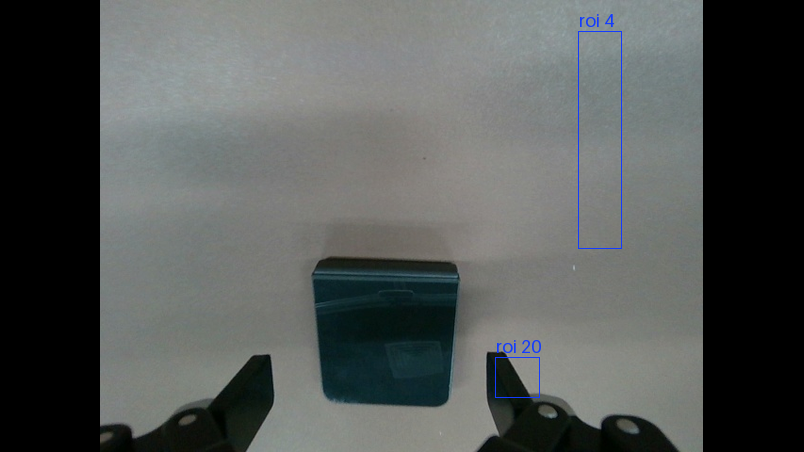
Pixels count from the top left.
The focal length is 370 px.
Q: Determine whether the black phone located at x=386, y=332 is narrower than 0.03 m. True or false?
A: False
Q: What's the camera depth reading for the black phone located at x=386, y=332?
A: About 0.180 m from the camera.
